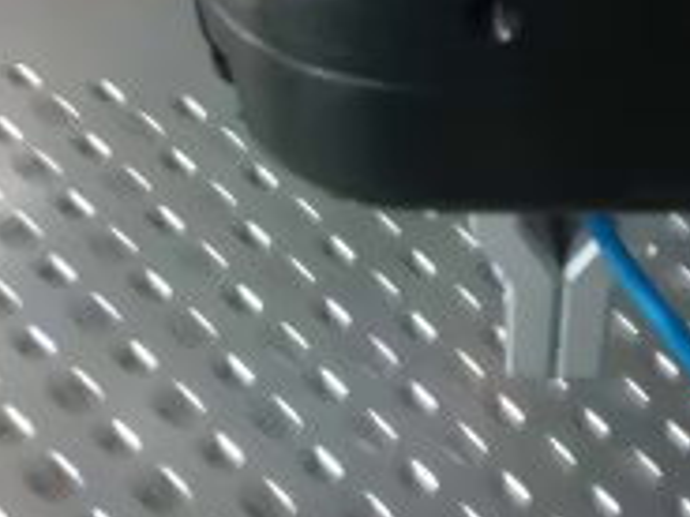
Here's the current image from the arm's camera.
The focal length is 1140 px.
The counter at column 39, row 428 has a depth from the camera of 9.0 inches.
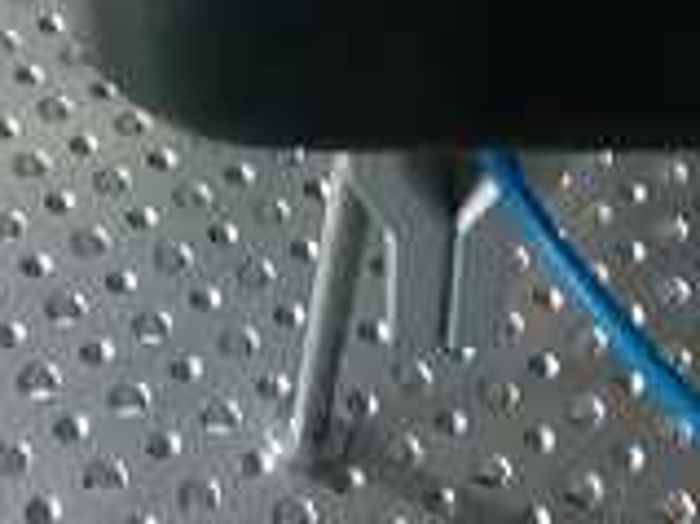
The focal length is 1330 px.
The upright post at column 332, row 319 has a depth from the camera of 9.9 inches.
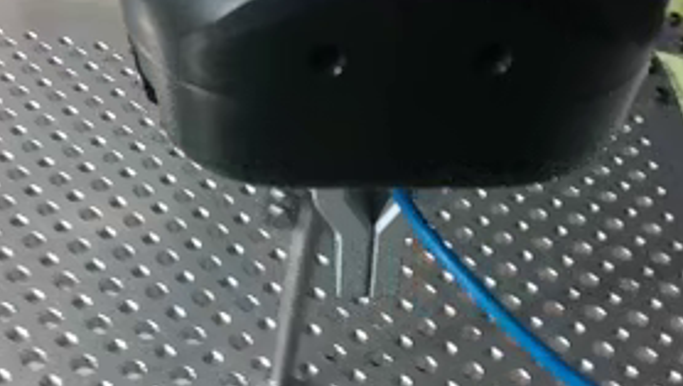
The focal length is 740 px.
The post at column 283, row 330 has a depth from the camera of 10.4 inches.
